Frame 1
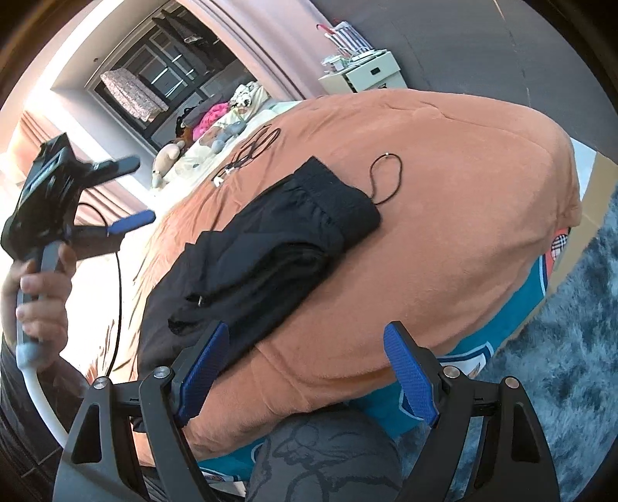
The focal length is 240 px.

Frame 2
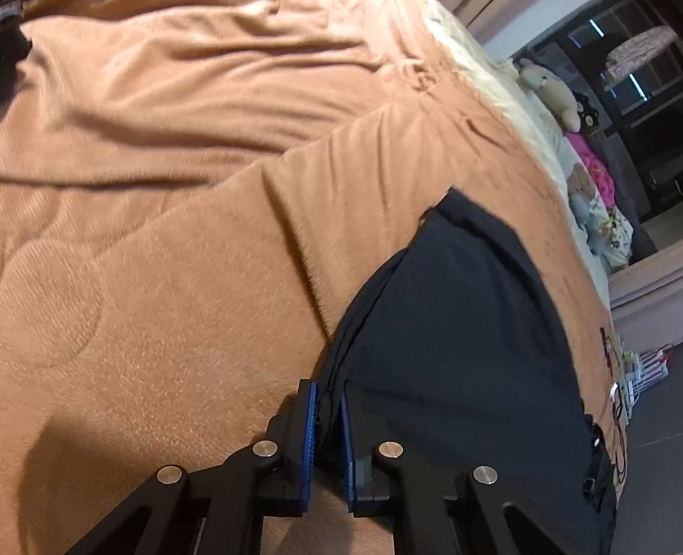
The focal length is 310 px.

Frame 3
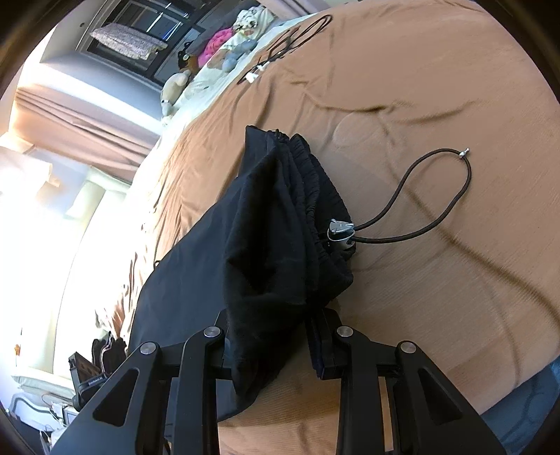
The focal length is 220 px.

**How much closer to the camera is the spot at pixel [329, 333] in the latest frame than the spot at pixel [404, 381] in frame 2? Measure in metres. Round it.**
0.06 meters

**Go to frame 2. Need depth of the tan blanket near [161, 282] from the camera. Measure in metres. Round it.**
0.11 meters

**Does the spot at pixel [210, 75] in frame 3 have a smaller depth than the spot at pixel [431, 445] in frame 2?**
No

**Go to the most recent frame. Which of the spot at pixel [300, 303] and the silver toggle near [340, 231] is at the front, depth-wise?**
The spot at pixel [300, 303]

